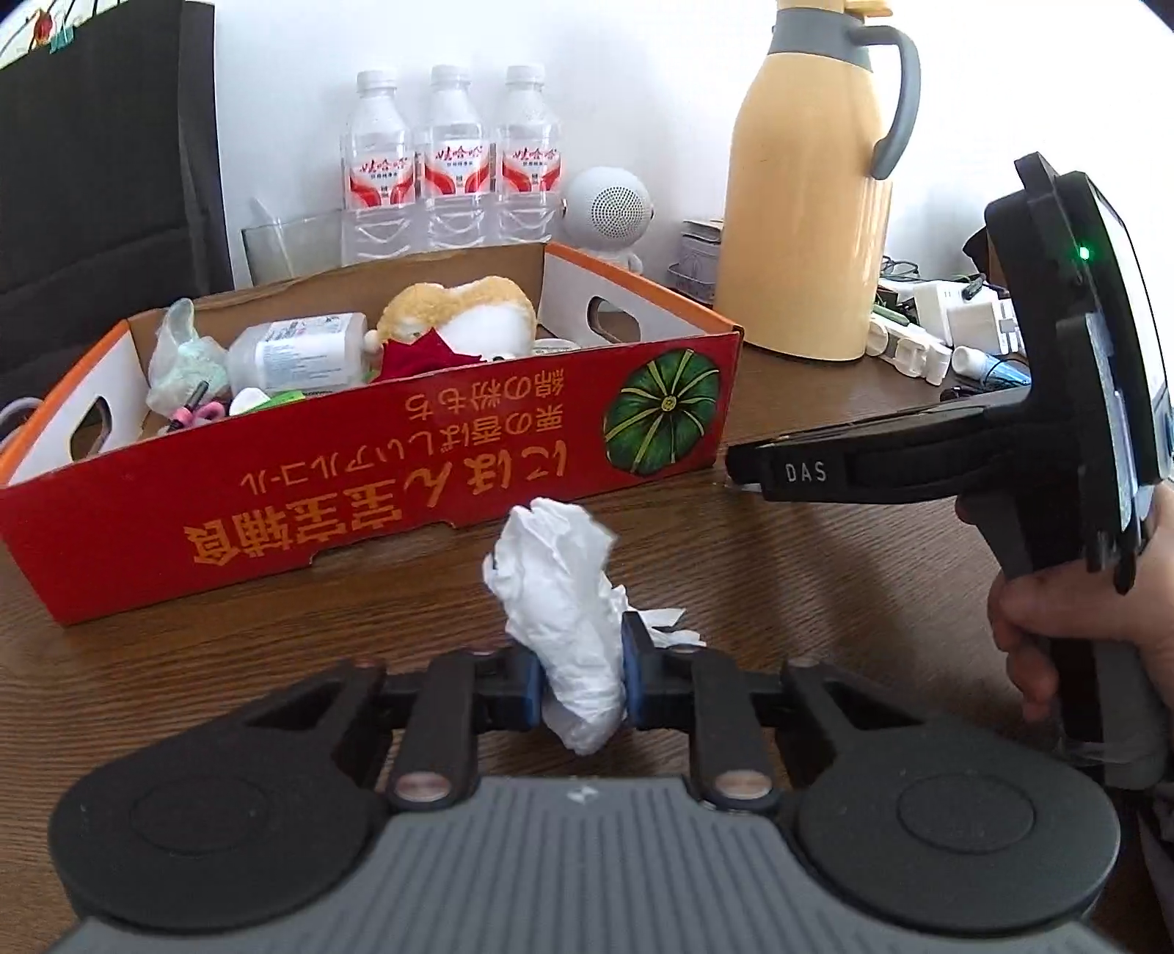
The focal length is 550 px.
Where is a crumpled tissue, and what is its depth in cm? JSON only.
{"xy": [569, 587], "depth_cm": 11.5}
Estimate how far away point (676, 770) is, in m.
0.137
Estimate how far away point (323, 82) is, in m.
0.326
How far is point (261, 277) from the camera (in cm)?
36.0
